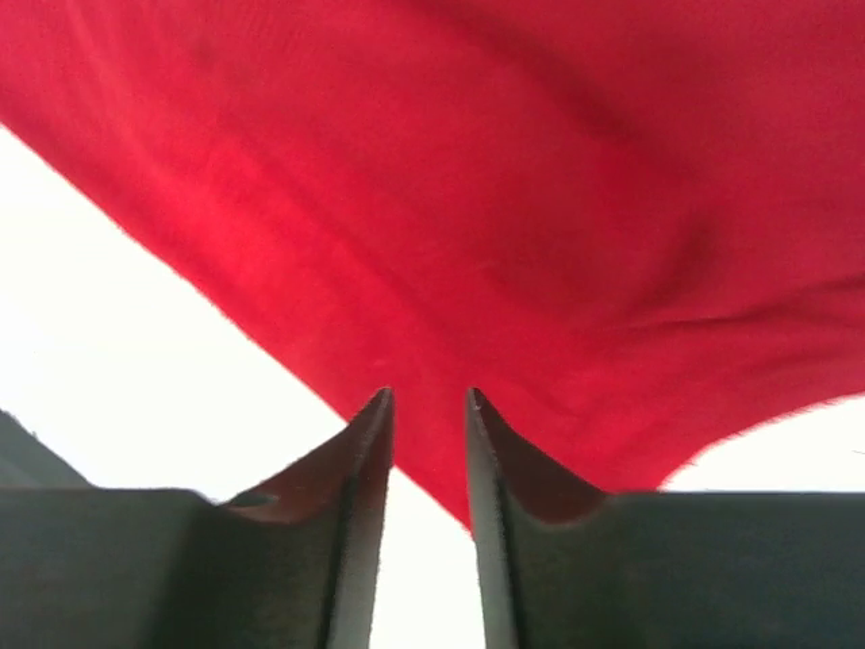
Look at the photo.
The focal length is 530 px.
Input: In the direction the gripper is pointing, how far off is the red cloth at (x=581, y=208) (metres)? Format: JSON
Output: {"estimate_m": 0.073}
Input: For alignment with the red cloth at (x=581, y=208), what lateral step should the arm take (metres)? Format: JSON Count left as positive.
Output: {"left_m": -0.054}
